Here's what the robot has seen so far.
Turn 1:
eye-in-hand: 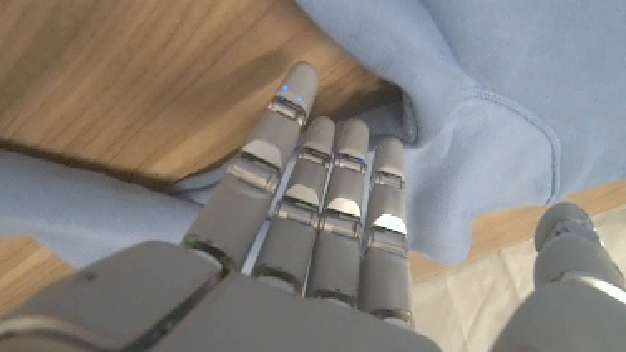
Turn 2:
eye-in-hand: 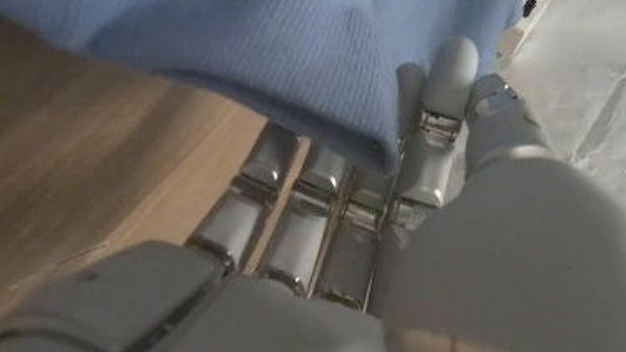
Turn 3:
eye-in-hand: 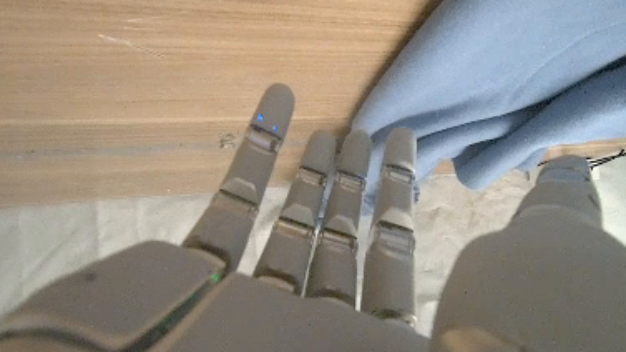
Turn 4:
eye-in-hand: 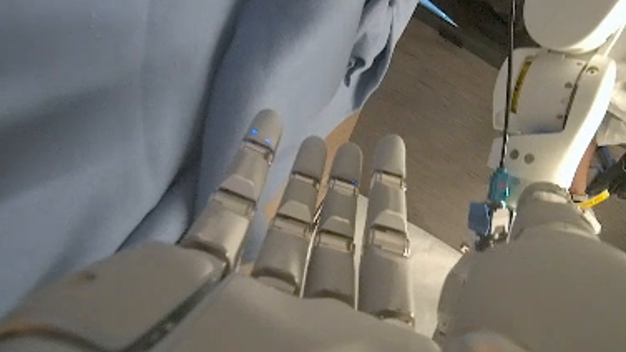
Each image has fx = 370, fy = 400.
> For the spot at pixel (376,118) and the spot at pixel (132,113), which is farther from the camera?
the spot at pixel (376,118)
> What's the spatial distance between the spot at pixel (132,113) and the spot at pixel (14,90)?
2.2 in
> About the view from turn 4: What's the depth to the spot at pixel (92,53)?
6.6 in
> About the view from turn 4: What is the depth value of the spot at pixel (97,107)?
7.2 in
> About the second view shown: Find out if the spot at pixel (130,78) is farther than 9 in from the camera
nope
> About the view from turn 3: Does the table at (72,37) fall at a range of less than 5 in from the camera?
nope
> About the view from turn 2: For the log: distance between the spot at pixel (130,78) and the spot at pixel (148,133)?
1.0 in
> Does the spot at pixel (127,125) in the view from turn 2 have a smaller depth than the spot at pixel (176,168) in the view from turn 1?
yep
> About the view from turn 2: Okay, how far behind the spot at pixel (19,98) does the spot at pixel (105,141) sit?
1.2 in
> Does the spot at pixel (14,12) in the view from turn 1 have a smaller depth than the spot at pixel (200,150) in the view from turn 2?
yep
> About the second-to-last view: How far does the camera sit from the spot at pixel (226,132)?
16.2 in
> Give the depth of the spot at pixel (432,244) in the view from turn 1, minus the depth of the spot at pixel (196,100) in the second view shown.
5.1 in
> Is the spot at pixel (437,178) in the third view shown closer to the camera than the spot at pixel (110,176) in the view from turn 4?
nope
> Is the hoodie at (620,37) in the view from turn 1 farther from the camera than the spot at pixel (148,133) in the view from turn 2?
yep
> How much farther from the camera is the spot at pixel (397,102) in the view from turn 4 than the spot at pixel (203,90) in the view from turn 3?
64.7 in
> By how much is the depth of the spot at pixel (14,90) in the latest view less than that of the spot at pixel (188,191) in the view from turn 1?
4.7 in
